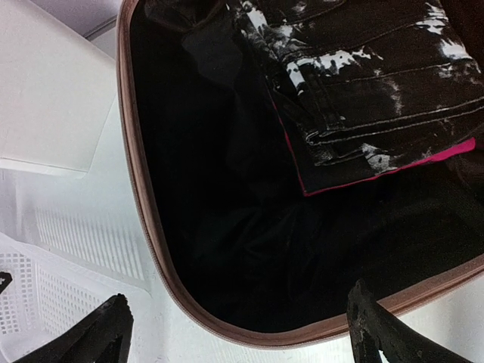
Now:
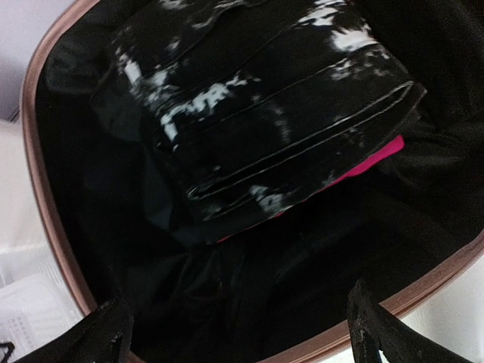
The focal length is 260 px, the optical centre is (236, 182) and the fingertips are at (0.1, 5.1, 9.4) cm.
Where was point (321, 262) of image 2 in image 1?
[394, 232]
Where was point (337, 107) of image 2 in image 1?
[440, 98]
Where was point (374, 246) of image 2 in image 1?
[438, 227]
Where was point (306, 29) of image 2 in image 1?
[421, 31]
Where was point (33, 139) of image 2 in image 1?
[126, 54]
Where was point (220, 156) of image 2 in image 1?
[344, 110]
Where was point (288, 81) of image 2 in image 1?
[405, 66]
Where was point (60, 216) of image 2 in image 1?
[144, 145]
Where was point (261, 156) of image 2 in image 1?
[378, 119]
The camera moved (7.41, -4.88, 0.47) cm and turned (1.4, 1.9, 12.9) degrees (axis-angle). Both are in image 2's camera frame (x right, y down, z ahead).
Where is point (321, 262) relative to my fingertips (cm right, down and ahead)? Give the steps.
Same point in image 1: (394, 232)
Lens distortion: too large to triangulate
Depth by eye ≈ 20.8 cm
Right of the camera ≈ 7.3 cm
Down from the camera ≈ 6.8 cm
Offset = (right, down, depth) - fingertips = (7.3, 6.8, 20.8) - (0.1, 5.1, 9.4) = (7.2, 1.7, 11.4) cm
Between the fingers? no
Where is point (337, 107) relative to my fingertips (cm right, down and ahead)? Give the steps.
Same point in image 1: (440, 98)
Lens distortion: too large to triangulate
Depth by eye ≈ 16.4 cm
Right of the camera ≈ 6.9 cm
Down from the camera ≈ -5.1 cm
Offset = (right, down, depth) - fingertips = (6.9, -5.1, 16.4) - (0.1, 5.1, 9.4) = (6.8, -10.2, 7.0) cm
Between the fingers? no
